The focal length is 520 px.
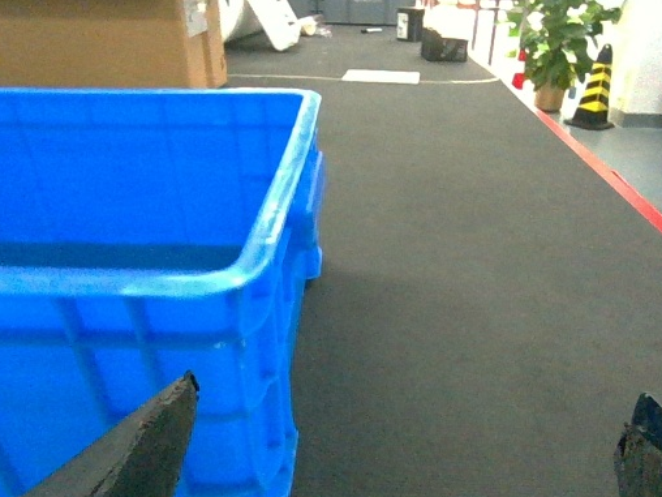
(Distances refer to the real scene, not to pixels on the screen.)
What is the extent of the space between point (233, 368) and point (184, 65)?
41.70 inches

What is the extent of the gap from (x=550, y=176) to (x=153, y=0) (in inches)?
33.61

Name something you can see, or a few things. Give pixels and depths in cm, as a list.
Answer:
- red border strip (656, 221): 65.1 cm

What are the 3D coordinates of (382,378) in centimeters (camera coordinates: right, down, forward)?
(3.9, 10.0, 39.2)

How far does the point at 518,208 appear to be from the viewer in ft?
2.271

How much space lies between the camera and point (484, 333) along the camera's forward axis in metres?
0.442

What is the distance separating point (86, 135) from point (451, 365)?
0.394m

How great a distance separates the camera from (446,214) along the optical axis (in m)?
0.671

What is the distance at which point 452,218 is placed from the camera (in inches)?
26.08

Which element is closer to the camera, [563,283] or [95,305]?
[95,305]

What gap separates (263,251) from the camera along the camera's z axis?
222 mm

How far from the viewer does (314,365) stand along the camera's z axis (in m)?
0.404

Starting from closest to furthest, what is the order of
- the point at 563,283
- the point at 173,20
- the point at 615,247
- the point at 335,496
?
the point at 335,496
the point at 563,283
the point at 615,247
the point at 173,20

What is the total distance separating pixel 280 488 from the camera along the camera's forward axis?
29.7 cm

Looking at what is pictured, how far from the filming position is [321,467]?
31.9cm

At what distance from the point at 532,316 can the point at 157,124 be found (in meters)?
0.388

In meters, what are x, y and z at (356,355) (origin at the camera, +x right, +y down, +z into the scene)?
(0.021, 0.086, 0.416)

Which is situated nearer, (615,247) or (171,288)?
(171,288)
